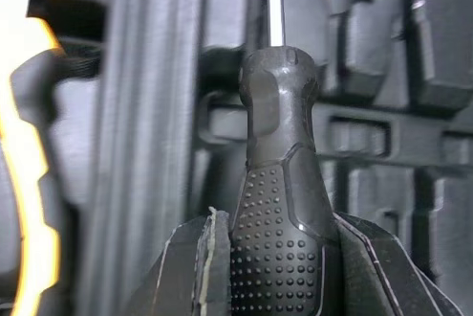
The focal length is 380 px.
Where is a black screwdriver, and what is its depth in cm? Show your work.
Position in the image: (286, 245)
Edge pixels: (239, 203), (330, 203)
Apparent size = 330 - 239 = 91 px
Actual size ≈ 2.0 cm
Distance = focal length · actual size / apparent size = 380 · 2.0 / 91 = 8.4 cm
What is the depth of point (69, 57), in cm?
12.0
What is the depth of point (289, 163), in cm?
8.3
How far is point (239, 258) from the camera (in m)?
0.081
